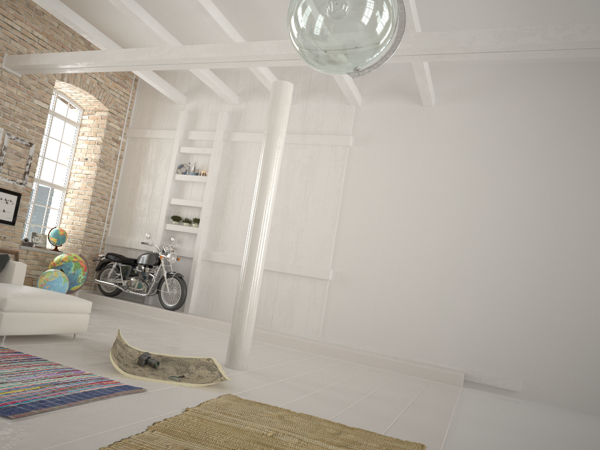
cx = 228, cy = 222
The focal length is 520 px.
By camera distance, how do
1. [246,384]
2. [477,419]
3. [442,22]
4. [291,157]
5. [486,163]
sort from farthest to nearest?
[291,157] > [486,163] > [442,22] > [477,419] > [246,384]

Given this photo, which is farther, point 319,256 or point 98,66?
point 319,256

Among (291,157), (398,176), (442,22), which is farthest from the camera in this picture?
(291,157)

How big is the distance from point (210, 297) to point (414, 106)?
4.71 meters

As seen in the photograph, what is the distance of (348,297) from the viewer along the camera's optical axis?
27.2 feet

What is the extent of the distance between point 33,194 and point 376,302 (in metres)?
6.33

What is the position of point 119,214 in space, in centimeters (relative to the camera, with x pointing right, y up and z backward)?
(-219, 15, -1053)

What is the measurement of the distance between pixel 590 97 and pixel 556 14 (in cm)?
157

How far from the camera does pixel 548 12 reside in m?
6.43

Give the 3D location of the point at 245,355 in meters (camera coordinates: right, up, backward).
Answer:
(0.18, -1.37, -5.37)

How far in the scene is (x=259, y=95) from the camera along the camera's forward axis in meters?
9.60

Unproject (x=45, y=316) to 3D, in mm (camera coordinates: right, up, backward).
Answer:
(-1741, -897, -4997)

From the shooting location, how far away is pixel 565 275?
7086mm

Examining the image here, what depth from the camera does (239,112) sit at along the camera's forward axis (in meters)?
9.72

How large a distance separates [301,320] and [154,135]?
15.3 ft

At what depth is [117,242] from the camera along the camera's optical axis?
1035 cm

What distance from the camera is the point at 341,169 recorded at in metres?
8.68

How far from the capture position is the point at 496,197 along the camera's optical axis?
7.61 meters

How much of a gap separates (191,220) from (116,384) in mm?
6052

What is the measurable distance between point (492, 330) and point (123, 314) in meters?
5.70

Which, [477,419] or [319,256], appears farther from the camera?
[319,256]

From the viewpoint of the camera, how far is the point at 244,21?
797 cm

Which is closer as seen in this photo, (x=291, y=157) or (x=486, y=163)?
(x=486, y=163)
